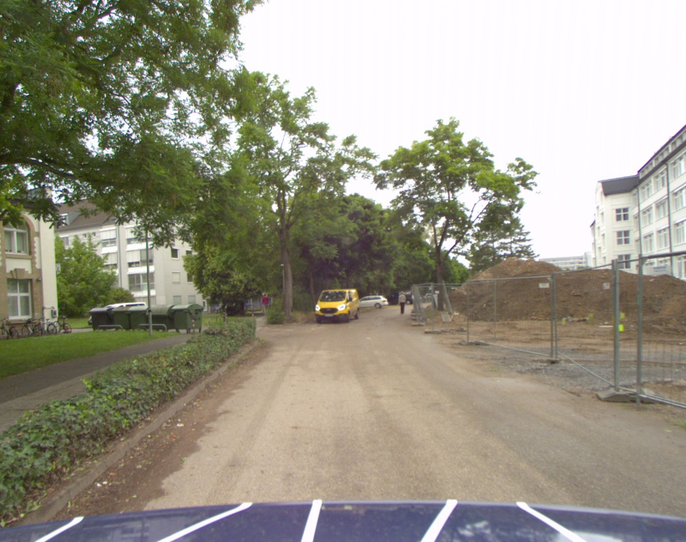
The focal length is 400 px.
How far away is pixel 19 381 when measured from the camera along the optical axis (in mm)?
7730

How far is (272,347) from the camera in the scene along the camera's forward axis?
44.6ft

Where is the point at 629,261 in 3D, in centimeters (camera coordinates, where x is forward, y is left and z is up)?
(7487, -5065, 135)

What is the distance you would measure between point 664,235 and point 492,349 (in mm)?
60694

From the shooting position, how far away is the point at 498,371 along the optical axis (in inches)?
347

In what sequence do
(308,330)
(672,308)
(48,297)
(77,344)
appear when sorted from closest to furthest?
(77,344) → (672,308) → (308,330) → (48,297)

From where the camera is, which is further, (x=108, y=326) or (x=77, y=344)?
(x=108, y=326)

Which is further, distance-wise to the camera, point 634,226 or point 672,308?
point 634,226

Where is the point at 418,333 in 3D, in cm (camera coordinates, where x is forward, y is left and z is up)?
(1700, -311, -268)

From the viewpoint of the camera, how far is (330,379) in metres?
8.11

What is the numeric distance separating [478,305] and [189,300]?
130ft

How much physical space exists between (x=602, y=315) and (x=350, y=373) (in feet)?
46.5

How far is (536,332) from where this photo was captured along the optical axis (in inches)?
606

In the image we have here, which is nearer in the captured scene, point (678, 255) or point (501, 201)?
point (501, 201)

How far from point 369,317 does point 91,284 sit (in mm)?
27714

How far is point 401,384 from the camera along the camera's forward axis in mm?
7629

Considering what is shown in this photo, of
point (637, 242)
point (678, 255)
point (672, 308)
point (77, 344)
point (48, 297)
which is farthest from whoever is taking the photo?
point (637, 242)

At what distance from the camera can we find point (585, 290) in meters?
19.4

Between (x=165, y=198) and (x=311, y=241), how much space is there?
20046 millimetres

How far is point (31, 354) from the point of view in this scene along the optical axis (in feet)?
38.6

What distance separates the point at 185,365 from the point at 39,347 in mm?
11266

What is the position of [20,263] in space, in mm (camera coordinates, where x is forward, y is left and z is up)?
(21206, 18080, 410)

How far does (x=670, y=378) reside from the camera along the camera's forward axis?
762 centimetres
